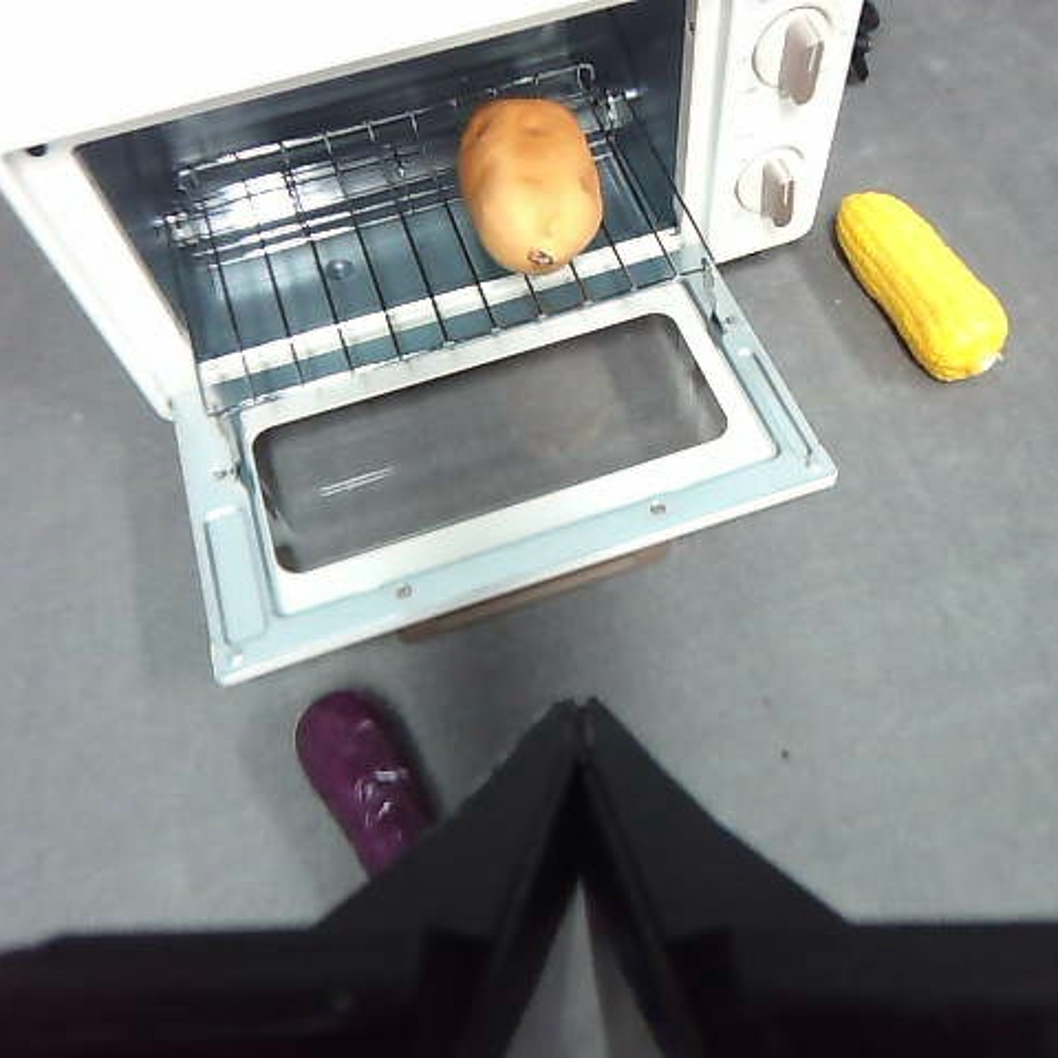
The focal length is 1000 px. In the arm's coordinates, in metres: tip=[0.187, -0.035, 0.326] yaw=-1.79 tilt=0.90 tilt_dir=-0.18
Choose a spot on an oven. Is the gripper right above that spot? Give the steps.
Oven: pixel (78, 91)
Spot straight below the gripper: (623, 1020)
Offset right in the picture: about -0.187 m
Offset up in the picture: about 0.287 m
Picture right, in the arm's axes = (cos(yaw), sin(yaw)) = (cos(-1.79), sin(-1.79)) = (-0.217, -0.976)
Picture up, in the arm's axes = (-sin(yaw), cos(yaw)) = (0.976, -0.217)
Move = offset right * picture right + offset up * picture up = -0.187 * (-0.217, -0.976) + 0.287 * (0.976, -0.217) = (0.321, 0.120) m
Goal = tip + move = (0.187, -0.035) + (0.321, 0.120) = (0.508, 0.085) m
Length of the move = sqrt(0.321^2 + 0.120^2) = 0.343 m
Lined up (within 0.02 m)? 0.343 >= 0.02, so no
